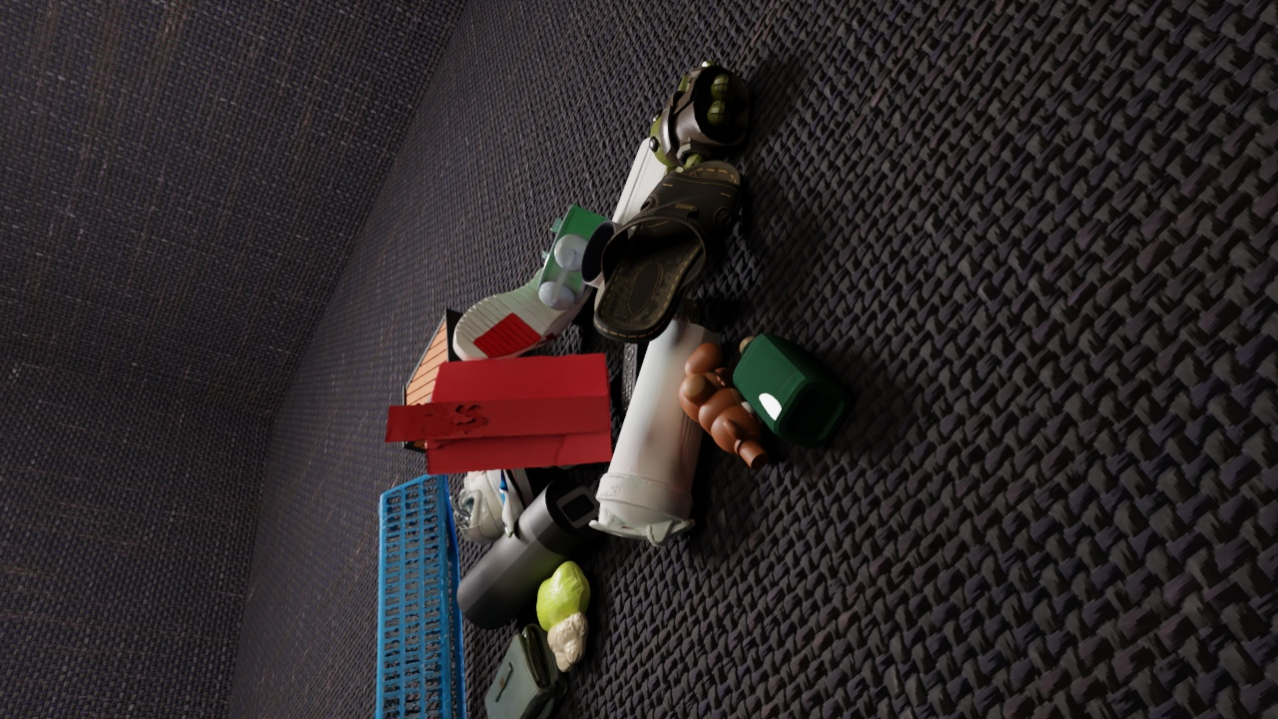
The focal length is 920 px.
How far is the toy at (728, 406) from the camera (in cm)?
84.4
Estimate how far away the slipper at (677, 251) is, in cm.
94.7
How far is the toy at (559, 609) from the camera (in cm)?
103.4
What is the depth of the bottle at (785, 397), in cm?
80.3
